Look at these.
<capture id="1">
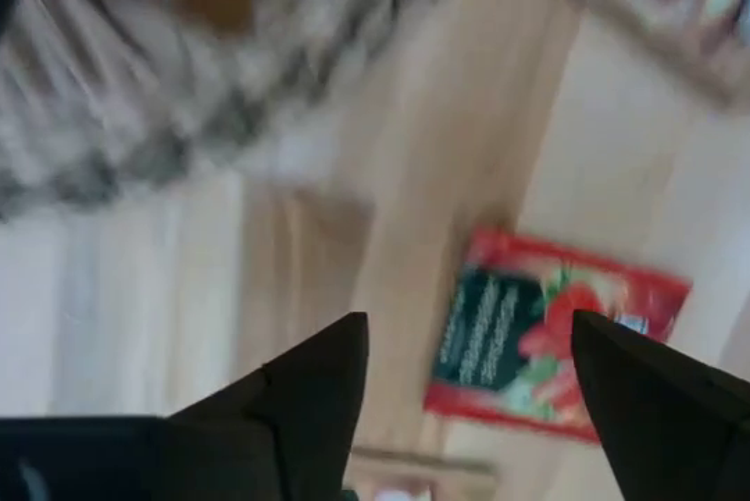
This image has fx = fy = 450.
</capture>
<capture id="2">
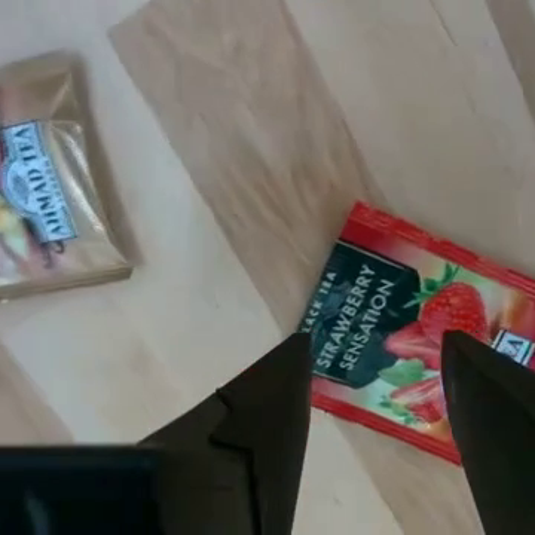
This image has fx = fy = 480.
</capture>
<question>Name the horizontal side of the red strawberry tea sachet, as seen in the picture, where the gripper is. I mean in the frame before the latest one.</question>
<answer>Left.</answer>
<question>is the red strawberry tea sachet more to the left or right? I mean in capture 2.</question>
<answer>Right.</answer>
